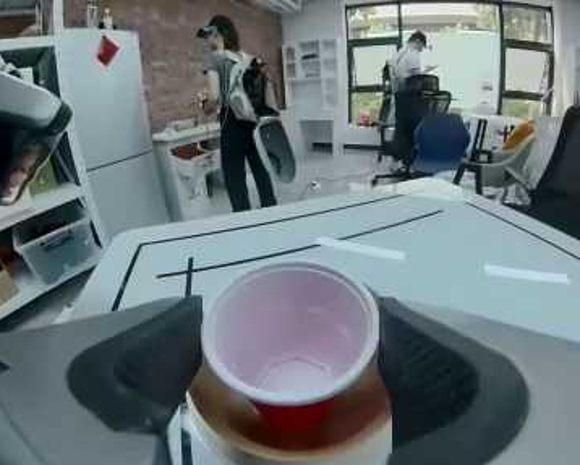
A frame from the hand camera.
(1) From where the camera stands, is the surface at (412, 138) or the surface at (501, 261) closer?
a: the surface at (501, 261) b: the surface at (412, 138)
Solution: a: the surface at (501, 261)
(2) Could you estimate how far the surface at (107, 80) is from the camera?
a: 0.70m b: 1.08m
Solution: b: 1.08m
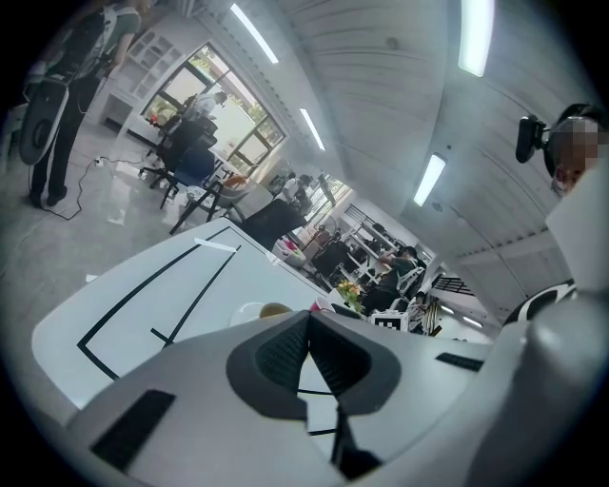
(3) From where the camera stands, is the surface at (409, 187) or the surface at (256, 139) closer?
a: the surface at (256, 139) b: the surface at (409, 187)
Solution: b: the surface at (409, 187)
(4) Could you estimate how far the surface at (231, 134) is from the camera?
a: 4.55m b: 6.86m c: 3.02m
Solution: c: 3.02m
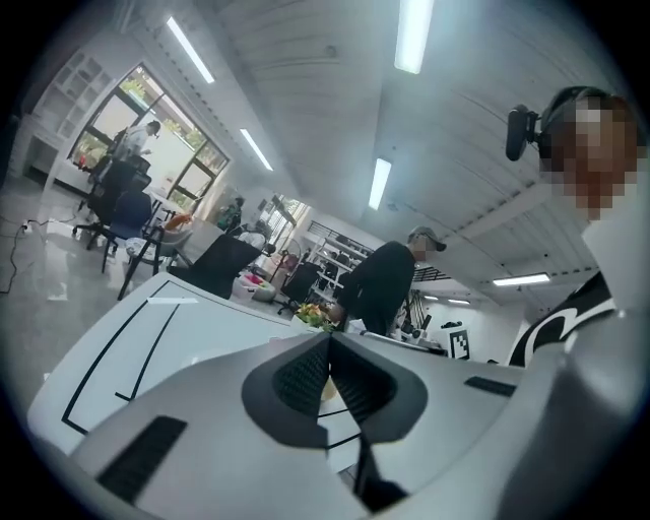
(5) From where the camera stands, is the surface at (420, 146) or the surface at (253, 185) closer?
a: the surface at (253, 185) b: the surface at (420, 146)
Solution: b: the surface at (420, 146)
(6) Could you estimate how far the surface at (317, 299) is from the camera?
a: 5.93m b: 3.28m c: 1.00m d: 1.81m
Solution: b: 3.28m
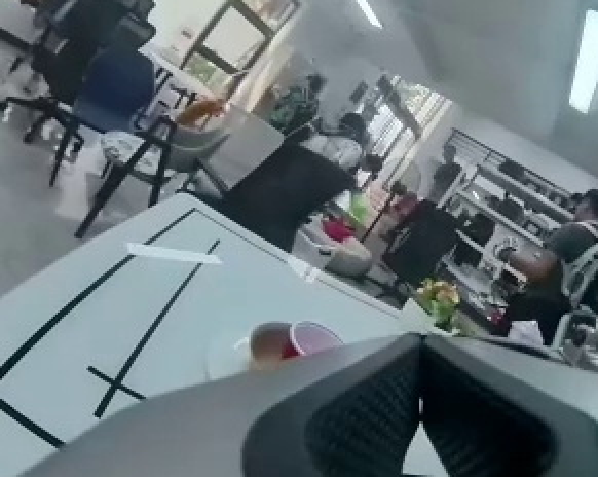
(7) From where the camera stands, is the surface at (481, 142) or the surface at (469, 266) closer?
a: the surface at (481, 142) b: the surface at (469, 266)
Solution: b: the surface at (469, 266)
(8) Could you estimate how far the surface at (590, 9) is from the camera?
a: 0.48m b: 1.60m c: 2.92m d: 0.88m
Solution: d: 0.88m
